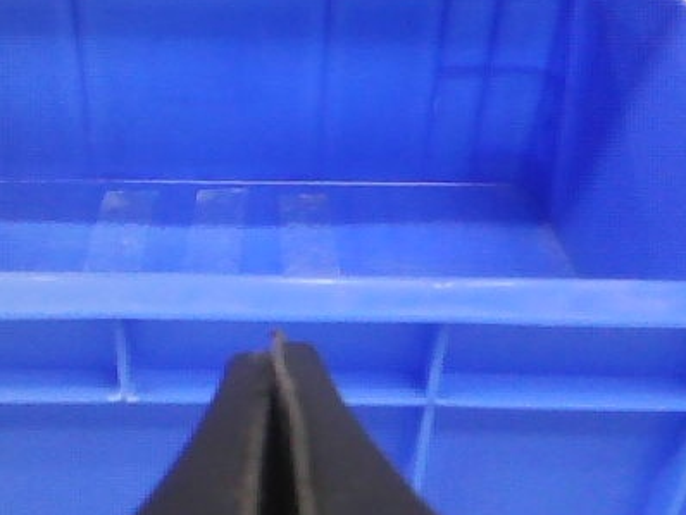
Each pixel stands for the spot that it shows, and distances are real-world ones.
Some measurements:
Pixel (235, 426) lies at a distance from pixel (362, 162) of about 430 mm.
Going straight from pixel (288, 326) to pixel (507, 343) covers 48 mm.
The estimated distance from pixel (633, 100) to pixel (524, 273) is 112 mm.
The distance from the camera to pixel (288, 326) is 185 mm.
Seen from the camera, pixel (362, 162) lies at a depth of 514 mm.
